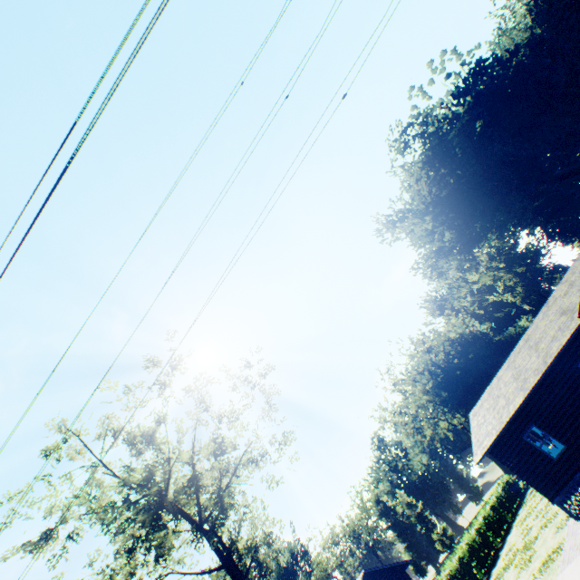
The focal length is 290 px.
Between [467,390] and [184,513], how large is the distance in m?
37.1

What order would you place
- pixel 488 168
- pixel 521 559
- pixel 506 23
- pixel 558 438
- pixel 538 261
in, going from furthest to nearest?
1. pixel 538 261
2. pixel 506 23
3. pixel 488 168
4. pixel 521 559
5. pixel 558 438

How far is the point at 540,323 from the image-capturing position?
19109 millimetres

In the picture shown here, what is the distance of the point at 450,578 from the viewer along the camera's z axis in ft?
76.9

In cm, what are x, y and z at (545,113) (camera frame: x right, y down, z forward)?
(2497, -1726, 2839)

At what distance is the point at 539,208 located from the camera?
3716 centimetres

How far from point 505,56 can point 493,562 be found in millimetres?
63827

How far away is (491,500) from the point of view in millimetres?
34438

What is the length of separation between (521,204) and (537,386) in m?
29.3

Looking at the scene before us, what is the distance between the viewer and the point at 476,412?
71.3 feet

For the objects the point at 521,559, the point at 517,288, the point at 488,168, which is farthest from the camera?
the point at 517,288

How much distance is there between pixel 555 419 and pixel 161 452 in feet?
76.8

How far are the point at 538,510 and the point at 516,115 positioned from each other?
36549 millimetres

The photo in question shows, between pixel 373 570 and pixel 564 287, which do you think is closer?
pixel 564 287

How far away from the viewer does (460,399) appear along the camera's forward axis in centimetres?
3894

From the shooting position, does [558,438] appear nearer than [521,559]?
Yes

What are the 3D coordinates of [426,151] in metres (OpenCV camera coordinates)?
(18.09, -18.33, 38.47)

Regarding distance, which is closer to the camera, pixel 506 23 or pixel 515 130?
pixel 515 130

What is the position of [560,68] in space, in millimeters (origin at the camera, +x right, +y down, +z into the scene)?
(30346, -24856, 32531)

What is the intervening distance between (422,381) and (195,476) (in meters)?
37.4

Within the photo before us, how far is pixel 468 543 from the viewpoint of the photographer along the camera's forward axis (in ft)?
89.7

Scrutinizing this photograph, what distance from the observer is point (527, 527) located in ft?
75.4

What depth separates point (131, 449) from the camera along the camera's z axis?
59.6 feet
